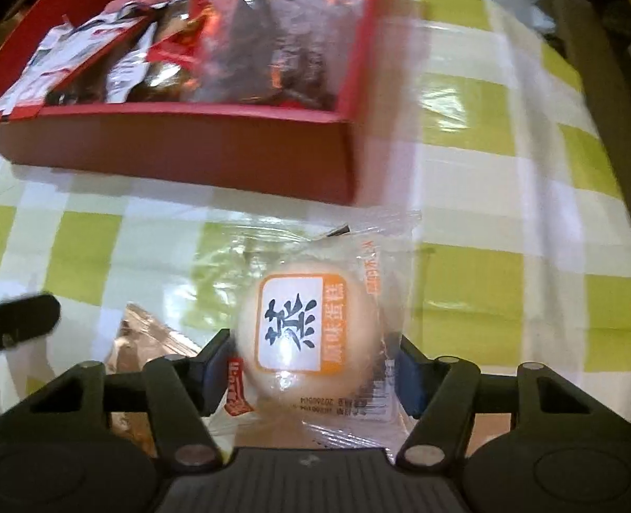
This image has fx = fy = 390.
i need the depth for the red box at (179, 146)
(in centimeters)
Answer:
16.7 cm
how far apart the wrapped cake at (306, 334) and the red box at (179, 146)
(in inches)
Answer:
4.2 in
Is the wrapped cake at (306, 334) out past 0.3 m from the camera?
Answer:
No
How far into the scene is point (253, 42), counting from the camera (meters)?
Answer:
0.173 m
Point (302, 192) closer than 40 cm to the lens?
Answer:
Yes
